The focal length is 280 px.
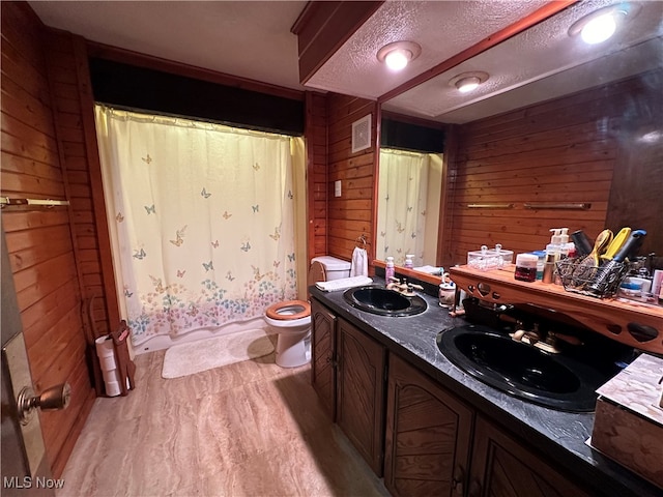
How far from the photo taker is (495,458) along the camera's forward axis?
75 centimetres

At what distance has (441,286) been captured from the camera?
1.44 meters

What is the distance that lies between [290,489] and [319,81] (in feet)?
7.00

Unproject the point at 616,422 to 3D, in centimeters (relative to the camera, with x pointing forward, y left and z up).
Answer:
(55, -57, -35)

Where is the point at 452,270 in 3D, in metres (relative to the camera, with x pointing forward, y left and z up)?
(1.25, -0.55, -0.10)

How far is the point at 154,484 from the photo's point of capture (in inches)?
52.6

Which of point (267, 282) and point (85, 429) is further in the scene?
point (267, 282)

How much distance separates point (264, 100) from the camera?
240cm

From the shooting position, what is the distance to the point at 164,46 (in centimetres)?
183

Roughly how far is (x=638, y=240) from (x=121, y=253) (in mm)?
2941

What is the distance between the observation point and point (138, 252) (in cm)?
226

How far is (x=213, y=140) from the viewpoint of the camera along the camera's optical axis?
238cm

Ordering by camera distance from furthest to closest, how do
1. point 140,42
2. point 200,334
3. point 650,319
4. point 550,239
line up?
point 200,334
point 140,42
point 550,239
point 650,319

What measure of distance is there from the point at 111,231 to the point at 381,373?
6.95ft

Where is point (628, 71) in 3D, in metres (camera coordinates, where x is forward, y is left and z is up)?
(0.93, -1.00, 0.59)

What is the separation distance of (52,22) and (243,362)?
2.55 metres

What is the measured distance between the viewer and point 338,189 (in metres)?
2.54

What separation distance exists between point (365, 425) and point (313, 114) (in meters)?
2.47

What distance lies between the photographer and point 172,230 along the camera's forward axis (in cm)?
235

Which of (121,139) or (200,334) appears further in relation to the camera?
(200,334)

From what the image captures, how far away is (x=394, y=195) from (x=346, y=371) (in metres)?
1.24

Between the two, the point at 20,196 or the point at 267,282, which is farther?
the point at 267,282

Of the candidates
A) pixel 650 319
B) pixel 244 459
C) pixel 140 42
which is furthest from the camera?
pixel 140 42
